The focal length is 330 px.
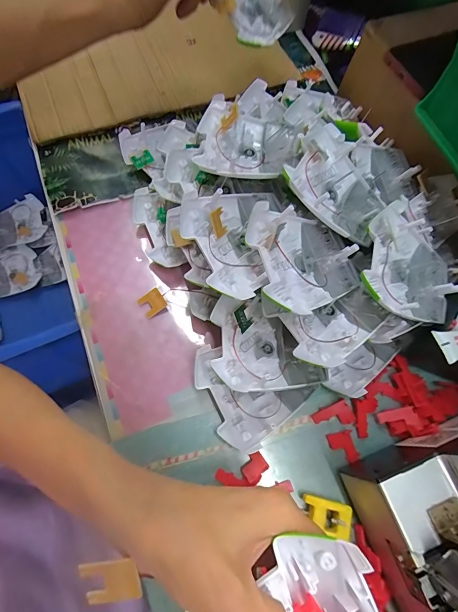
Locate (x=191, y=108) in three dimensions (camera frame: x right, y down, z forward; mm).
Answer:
(-51, -271, 457)

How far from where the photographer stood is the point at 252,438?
0.985ft

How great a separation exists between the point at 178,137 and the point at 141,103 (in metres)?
0.247

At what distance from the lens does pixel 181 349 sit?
348 mm

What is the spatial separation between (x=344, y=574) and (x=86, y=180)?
43.6cm

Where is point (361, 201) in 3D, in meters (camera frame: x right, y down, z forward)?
(0.133, -0.104, 0.333)

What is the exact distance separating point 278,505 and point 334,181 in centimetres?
28.1

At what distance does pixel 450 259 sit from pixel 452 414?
16.2 cm

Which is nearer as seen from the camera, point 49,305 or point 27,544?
point 27,544

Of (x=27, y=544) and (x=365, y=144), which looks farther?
(x=365, y=144)

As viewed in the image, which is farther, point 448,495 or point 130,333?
point 130,333

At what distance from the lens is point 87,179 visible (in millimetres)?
405

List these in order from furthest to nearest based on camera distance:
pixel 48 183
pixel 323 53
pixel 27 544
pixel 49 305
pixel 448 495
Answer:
pixel 49 305
pixel 323 53
pixel 48 183
pixel 27 544
pixel 448 495

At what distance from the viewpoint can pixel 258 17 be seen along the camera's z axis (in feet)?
1.268

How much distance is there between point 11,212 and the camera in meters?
0.677

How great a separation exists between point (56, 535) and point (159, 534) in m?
0.234

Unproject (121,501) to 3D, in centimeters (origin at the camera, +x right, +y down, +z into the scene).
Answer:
(-5.1, 9.3, 15.9)

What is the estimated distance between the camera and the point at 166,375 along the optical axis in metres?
0.337

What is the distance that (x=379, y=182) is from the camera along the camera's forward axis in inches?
14.52

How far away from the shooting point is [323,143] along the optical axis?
32.5 centimetres

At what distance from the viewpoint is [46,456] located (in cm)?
19.1

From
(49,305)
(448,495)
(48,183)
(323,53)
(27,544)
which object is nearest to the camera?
(448,495)

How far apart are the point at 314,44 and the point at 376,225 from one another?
1.277 feet
